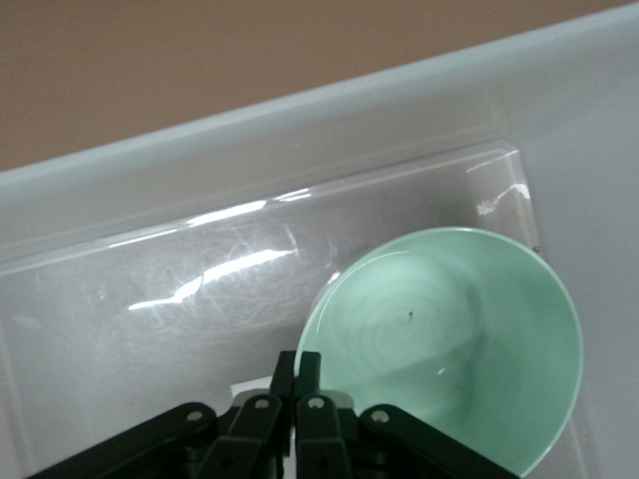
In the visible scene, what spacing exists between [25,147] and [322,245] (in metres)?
0.172

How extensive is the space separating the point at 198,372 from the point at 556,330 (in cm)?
17.2

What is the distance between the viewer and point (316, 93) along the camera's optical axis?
0.104 meters

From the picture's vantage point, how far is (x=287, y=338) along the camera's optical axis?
0.673ft

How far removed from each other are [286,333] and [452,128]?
12.9 centimetres

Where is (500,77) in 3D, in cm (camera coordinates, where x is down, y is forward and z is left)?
(-5.1, 11.8, -5.5)

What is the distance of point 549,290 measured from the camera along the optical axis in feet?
0.487

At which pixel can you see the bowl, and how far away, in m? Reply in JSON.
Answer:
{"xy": [450, 339], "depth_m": 0.191}

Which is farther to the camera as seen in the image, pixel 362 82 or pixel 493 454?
pixel 493 454

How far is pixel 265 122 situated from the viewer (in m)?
0.110

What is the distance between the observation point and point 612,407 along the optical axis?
0.655ft

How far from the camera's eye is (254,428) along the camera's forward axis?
0.344ft

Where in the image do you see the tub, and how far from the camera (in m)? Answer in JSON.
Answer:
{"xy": [199, 169], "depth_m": 0.139}

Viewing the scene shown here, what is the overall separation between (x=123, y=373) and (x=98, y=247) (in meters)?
0.069

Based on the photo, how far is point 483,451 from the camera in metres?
0.167

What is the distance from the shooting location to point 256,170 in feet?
0.526

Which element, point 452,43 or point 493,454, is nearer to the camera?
point 493,454

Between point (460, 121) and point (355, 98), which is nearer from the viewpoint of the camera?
point (355, 98)

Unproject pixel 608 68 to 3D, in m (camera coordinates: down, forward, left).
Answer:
(-0.058, 0.127, -0.095)
